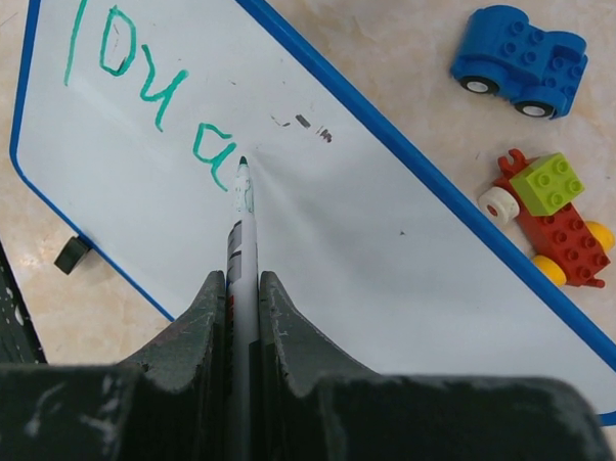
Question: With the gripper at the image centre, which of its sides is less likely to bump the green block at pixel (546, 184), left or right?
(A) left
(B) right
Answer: A

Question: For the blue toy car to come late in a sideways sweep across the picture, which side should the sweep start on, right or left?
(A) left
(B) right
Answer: A

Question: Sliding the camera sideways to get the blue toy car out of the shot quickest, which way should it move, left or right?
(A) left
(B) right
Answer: A

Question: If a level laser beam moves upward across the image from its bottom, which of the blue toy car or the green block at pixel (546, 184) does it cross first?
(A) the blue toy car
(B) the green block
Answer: B

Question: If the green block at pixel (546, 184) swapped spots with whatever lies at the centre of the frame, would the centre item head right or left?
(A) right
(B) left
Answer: A

